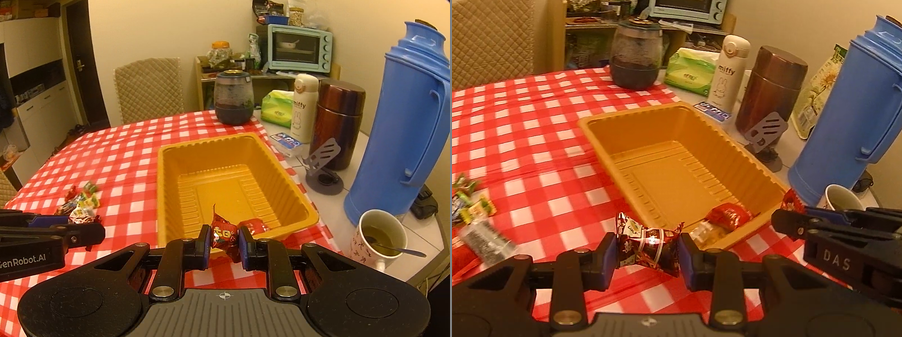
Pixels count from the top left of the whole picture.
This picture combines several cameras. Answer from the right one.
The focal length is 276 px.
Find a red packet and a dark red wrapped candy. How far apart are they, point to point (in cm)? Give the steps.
Red packet: pixel (729, 215), depth ≈ 34.0 cm
Dark red wrapped candy: pixel (650, 247), depth ≈ 14.1 cm
Difference across the image ≈ 10.5 cm
Depth difference = 34.0 − 14.1 = 19.9 cm
Distance = √(difference across the image² + depth difference²) = √(10.5² + 19.9²) = 22.5 cm
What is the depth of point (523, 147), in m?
0.431
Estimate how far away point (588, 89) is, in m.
0.613
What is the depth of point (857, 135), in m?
0.330
